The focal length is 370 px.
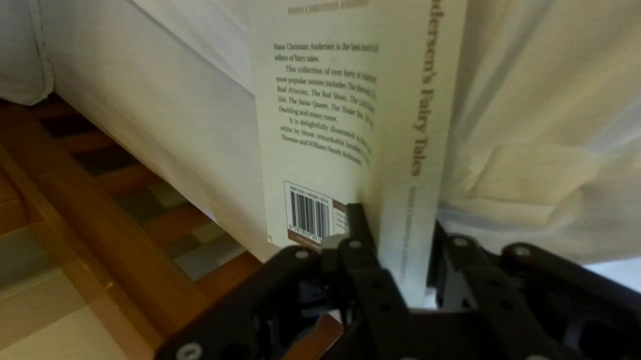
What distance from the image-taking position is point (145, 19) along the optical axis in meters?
0.347

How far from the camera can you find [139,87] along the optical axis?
39.3 centimetres

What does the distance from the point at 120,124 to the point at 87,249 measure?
6.76 inches

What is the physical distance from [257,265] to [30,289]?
26.7 centimetres

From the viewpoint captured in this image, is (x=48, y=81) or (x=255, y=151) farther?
(x=48, y=81)

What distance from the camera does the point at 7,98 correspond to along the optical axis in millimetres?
518

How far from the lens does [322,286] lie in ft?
0.390

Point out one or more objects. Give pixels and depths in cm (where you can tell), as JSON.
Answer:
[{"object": "white mattress", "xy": [165, 115], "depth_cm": 38.0}, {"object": "book", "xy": [320, 99]}]

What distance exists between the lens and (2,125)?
0.469 meters

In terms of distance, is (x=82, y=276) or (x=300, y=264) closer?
(x=300, y=264)

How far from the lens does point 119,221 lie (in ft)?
1.301

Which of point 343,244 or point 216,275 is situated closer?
point 343,244

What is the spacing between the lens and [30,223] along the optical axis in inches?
15.97

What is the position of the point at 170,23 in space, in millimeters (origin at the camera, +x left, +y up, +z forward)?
(134, 140, 323)

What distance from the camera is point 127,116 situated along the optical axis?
1.425 feet

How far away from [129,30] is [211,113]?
0.138 meters

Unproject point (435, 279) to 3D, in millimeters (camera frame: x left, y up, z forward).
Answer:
(-42, -36, 136)

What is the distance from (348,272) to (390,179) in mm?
41
